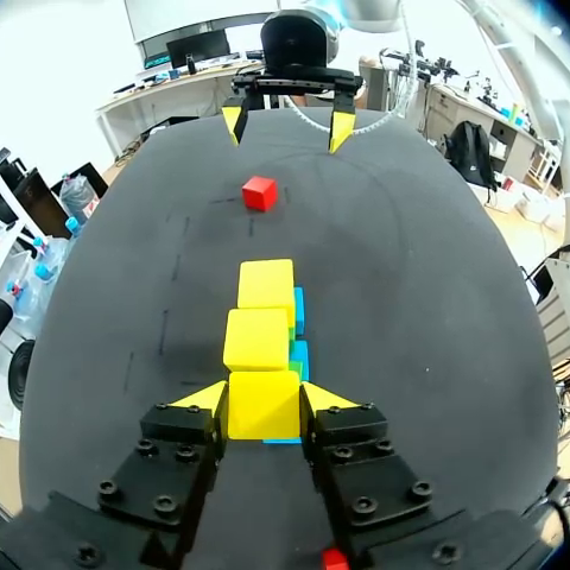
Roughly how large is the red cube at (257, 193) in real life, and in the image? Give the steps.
Real span ≈ 4.1 cm
Edges: (242, 193), (276, 193)
Apparent span = 276 - 242 = 34 px
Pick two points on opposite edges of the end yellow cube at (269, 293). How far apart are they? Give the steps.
Real span ≈ 2.9 cm
Edges: (239, 293), (293, 293)
Apparent span = 293 - 239 = 54 px
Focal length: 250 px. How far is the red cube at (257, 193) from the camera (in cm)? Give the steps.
Depth = focal length * real span / apparent span = 250 * 4.1 / 34 = 30.1 cm
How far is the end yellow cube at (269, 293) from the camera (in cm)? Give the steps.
Depth = focal length * real span / apparent span = 250 * 2.9 / 54 = 13.4 cm
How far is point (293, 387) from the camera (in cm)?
10.3
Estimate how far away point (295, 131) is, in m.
0.428
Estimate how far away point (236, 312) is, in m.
0.128
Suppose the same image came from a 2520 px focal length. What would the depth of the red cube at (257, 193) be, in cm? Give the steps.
Depth = focal length * real span / apparent span = 2520 * 4.1 / 34 = 303.9 cm
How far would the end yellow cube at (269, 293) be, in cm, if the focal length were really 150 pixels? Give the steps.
Depth = focal length * real span / apparent span = 150 * 2.9 / 54 = 8.1 cm
